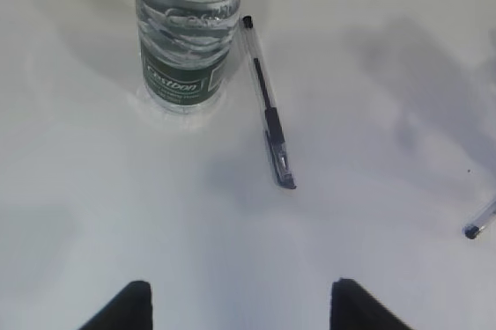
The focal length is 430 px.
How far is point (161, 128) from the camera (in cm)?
33.8
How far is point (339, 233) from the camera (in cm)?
34.1
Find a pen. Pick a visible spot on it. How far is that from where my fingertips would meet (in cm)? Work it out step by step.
Where the fingertips would meet: pixel (242, 311), depth ≈ 12.0 cm
Pen: pixel (272, 125), depth ≈ 34.7 cm
Forward = object depth − fingertip depth = 34.7 − 12.0 = 22.7 cm
Right of the fingertips ≈ 2.8 cm
Down from the fingertips ≈ -8.9 cm
Total distance = √(forward² + right² + down²) = √(22.7² + 2.8² + (-8.9)²) = 24.5 cm
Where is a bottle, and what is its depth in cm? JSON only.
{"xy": [186, 35], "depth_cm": 24.1}
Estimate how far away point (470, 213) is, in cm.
36.2
